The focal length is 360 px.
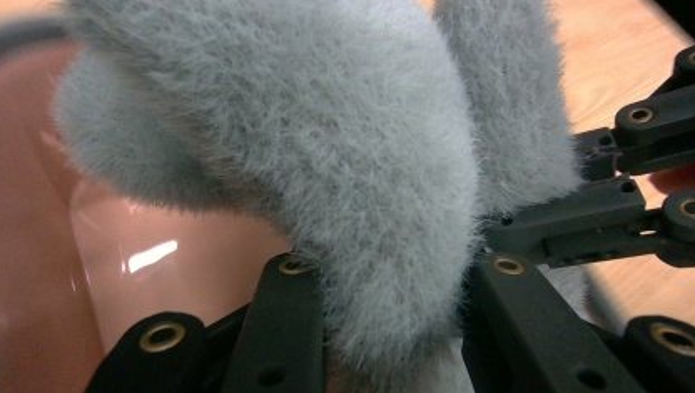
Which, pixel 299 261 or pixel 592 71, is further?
pixel 592 71

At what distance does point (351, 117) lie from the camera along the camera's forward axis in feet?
0.222

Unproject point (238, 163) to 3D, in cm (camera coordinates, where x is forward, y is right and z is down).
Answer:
(7.1, -2.1, -0.7)

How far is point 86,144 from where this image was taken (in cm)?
8.5

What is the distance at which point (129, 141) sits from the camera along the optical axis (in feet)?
0.274

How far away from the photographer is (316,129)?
2.65 inches

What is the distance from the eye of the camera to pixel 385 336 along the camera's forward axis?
0.234 ft

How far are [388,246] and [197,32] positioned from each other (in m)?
0.051

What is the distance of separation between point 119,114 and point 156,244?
14.9 centimetres

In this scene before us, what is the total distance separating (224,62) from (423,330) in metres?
0.063

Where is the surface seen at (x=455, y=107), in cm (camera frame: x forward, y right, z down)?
(7.6, 2.2, -1.8)

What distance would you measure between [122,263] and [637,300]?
337 mm

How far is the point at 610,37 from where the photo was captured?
16.05 inches

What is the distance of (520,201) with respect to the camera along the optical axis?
84mm

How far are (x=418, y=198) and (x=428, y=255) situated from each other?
1.1 centimetres

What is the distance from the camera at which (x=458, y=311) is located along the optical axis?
0.074 m

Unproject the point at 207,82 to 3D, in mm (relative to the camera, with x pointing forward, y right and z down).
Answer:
(65, -25, -20)

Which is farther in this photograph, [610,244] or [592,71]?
[592,71]

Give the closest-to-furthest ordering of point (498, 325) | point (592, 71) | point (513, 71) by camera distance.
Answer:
point (498, 325)
point (513, 71)
point (592, 71)

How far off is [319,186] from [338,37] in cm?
2.7

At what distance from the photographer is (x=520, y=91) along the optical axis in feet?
0.273

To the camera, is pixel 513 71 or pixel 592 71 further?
pixel 592 71

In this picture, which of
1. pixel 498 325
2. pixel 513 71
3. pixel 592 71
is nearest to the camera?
pixel 498 325
